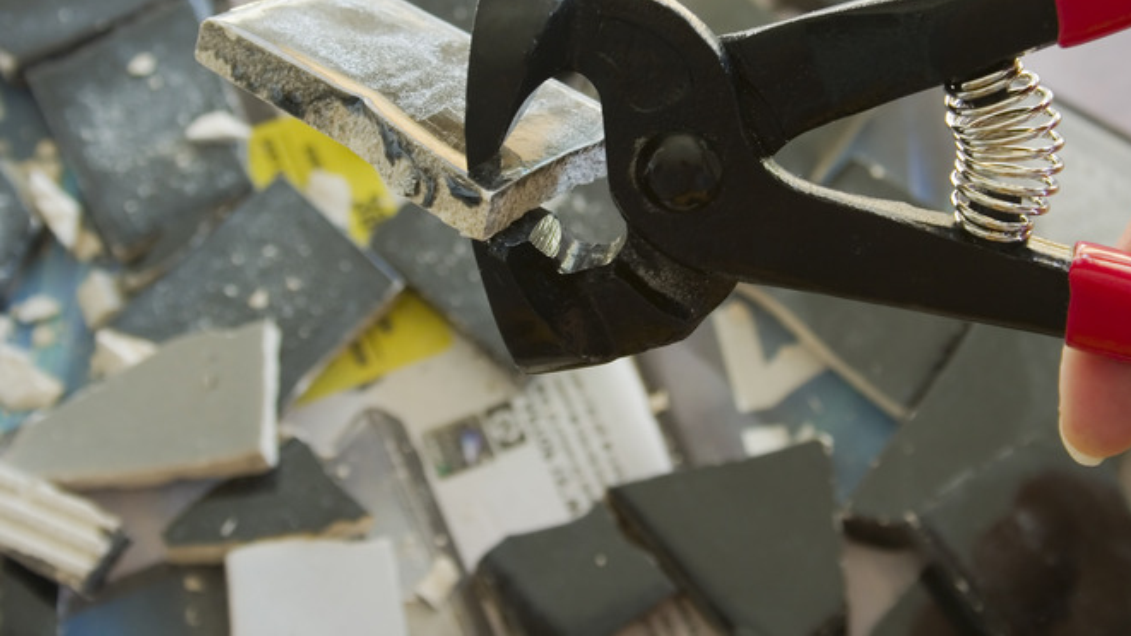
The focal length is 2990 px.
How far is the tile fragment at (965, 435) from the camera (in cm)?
47.5
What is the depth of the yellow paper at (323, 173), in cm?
51.9
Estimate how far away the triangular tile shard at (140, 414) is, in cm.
46.5
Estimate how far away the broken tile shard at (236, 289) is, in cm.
48.7
